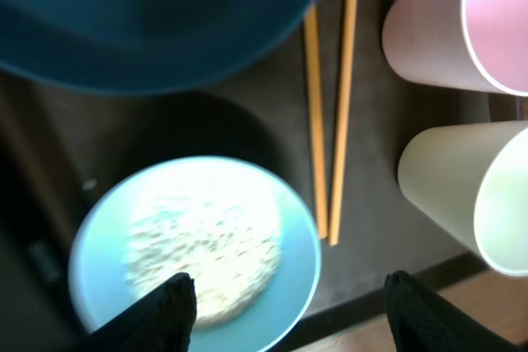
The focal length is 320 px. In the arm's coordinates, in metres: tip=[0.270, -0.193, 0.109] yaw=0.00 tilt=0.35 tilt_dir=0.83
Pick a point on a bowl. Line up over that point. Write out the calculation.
Bowl: pixel (228, 177)
Where the gripper would land: (246, 201)
Error right in the picture ≈ -0.011 m
Error up in the picture ≈ 0.015 m
Picture right, in the arm's axes = (cos(yaw), sin(yaw)) = (cos(0.00), sin(0.00)) = (1.000, 0.000)
Picture up, in the arm's axes = (-sin(yaw), cos(yaw)) = (0.000, 1.000)
Move = error right × picture right + error up × picture up = -0.011 × (1.000, 0.000) + 0.015 × (0.000, 1.000) = (-0.011, 0.015) m
Goal = tip + move = (0.270, -0.193) + (-0.011, 0.015) = (0.259, -0.178) m
Distance to move = √((-0.011)² + 0.015²) = 0.019 m
Already lined up (within 0.02 m)? 0.019 < 0.02, so yes
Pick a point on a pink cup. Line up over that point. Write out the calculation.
Pink cup: pixel (512, 47)
Where the gripper would land: (246, 201)
Error right in the picture ≈ 0.136 m
Error up in the picture ≈ 0.088 m
Picture right, in the arm's axes = (cos(yaw), sin(yaw)) = (cos(0.00), sin(0.00)) = (1.000, 0.000)
Picture up, in the arm's axes = (-sin(yaw), cos(yaw)) = (0.000, 1.000)
Move = error right × picture right + error up × picture up = 0.136 × (1.000, 0.000) + 0.088 × (0.000, 1.000) = (0.136, 0.088) m
Goal = tip + move = (0.270, -0.193) + (0.136, 0.088) = (0.406, -0.105) m
Distance to move = √(0.136² + 0.088²) = 0.162 m
Already lined up (within 0.02 m)? 0.162 ≥ 0.02, so no
